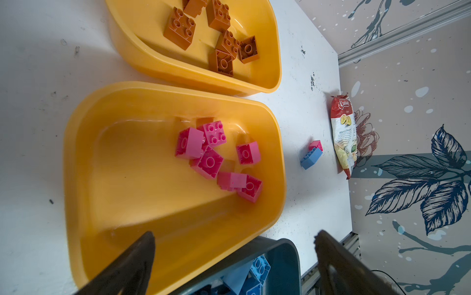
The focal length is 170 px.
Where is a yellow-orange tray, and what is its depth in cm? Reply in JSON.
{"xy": [76, 153], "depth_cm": 10.6}
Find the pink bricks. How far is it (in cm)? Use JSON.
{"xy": [209, 163], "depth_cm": 22.4}
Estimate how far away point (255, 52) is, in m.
0.30
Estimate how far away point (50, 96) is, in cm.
14.6
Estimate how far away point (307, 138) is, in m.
0.47
